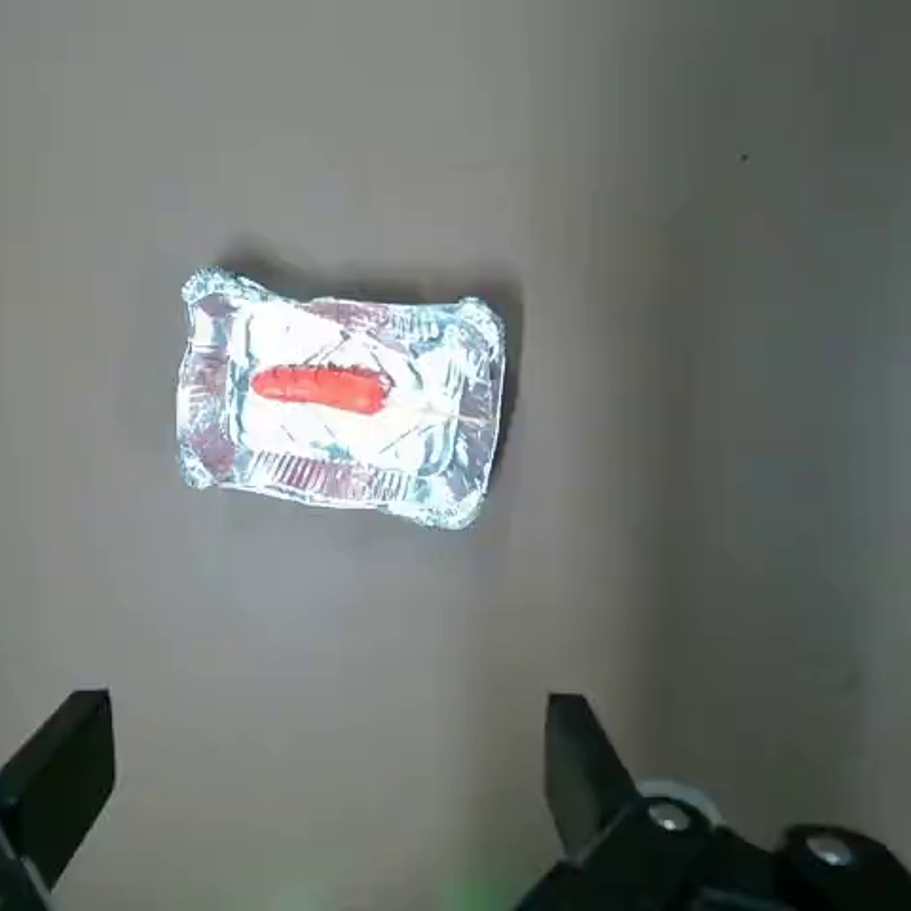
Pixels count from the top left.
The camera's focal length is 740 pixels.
fingers-to-aluminum foil pan located at (x=209, y=316) vertical offset, gripper frame (mm):
up by 110
L/R offset from the jaws to the aluminum foil pan located at (x=209, y=316) (mm):
left by 114
end effector approach offset of the aluminum foil pan located at (x=209, y=316) (mm):
380
